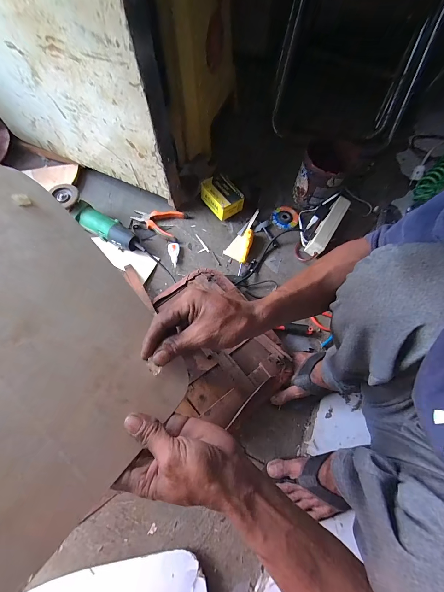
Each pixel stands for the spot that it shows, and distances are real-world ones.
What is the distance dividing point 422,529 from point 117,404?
0.884ft

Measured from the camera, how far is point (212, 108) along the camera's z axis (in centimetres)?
80.7

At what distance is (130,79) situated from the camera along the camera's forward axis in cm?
48.7

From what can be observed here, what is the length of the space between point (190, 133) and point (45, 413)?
0.818 m

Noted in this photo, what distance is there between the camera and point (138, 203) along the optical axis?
785 millimetres

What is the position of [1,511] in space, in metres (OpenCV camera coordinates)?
(-0.159, 0.155, 0.186)

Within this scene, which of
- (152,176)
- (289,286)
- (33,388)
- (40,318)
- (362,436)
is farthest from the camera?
(152,176)

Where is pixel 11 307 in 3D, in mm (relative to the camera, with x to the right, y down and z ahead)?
(-205, 11, 253)

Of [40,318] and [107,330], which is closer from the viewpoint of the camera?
[40,318]

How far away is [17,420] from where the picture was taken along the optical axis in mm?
217

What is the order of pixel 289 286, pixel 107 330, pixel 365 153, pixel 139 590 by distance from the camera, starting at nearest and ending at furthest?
1. pixel 107 330
2. pixel 289 286
3. pixel 139 590
4. pixel 365 153

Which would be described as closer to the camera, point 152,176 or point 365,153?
point 152,176

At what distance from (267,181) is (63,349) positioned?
932 mm

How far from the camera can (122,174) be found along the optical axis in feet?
2.480

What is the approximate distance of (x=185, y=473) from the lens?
229 mm

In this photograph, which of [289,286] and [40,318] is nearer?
[40,318]

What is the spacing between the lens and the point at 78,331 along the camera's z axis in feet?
0.917

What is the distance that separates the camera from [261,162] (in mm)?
942

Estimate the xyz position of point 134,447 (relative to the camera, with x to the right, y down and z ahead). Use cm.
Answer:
(-8.6, 14.7, 25.5)

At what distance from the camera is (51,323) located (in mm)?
266

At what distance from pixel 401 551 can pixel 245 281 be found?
0.577m

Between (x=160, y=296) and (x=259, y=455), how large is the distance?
0.423 metres

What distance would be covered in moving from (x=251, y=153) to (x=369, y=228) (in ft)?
1.549
